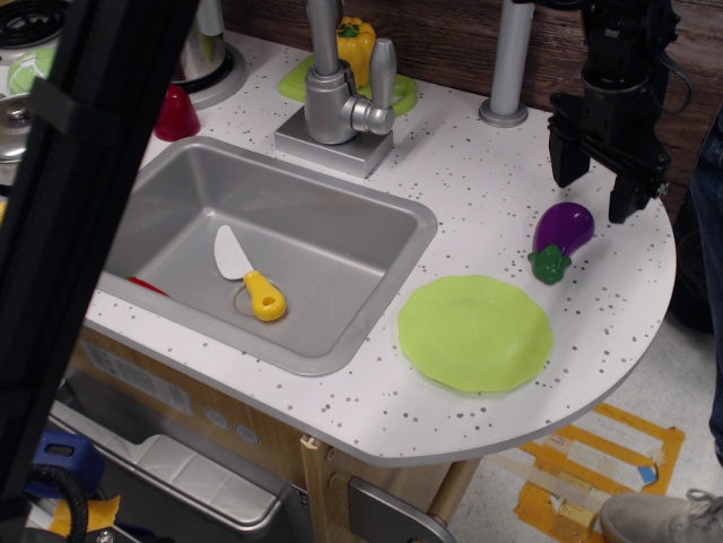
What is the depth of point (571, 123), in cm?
48.8
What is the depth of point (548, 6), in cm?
32.9
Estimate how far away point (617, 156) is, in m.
0.47
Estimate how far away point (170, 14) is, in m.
0.16
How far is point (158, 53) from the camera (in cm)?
16.4
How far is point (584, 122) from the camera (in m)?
0.46
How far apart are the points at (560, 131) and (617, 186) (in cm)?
5.8
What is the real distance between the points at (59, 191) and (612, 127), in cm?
37.1
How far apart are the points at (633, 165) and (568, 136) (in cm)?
5.6
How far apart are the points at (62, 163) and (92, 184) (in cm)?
0.9
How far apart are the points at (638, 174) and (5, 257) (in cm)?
39.1
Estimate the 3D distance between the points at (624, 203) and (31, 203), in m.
0.39
